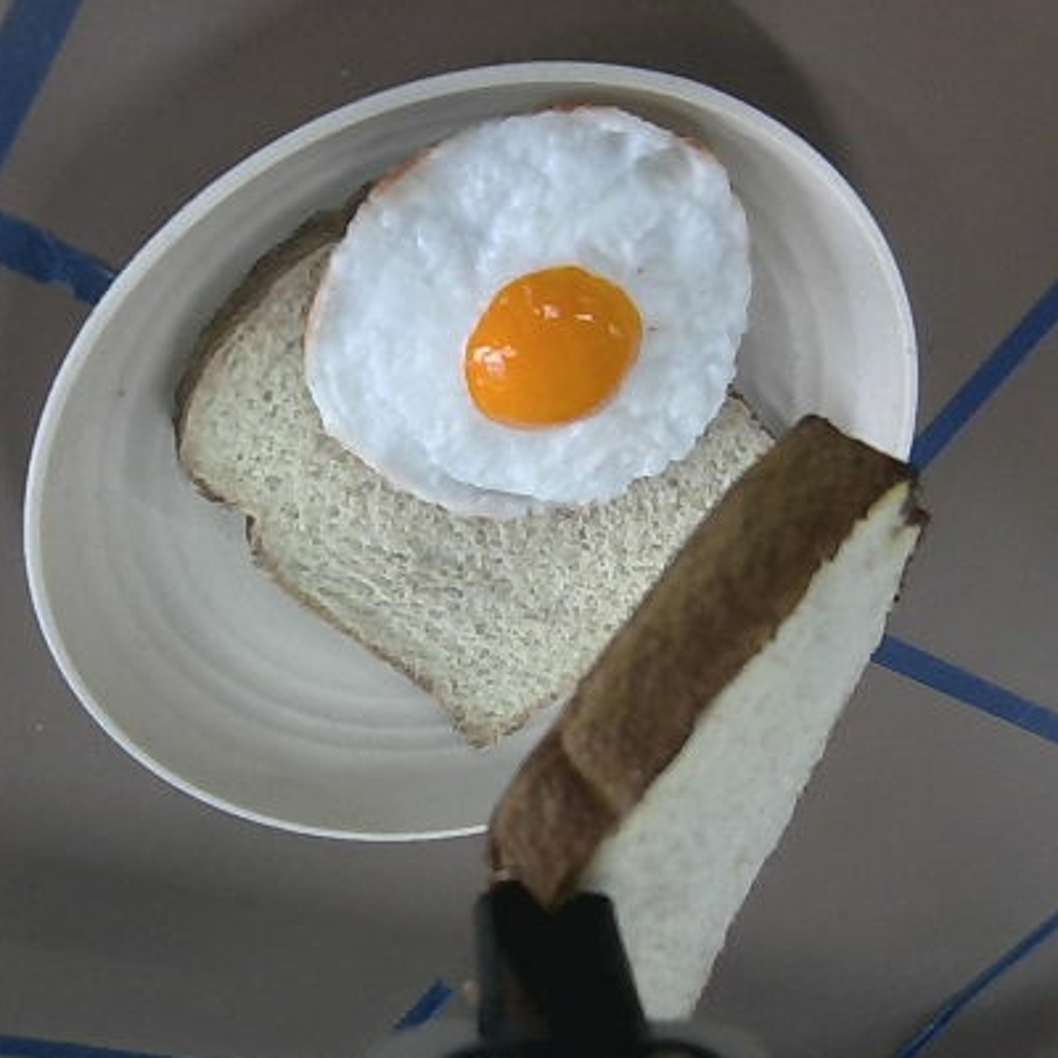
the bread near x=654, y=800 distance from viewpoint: 15.3 cm
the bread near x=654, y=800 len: 7.1 cm
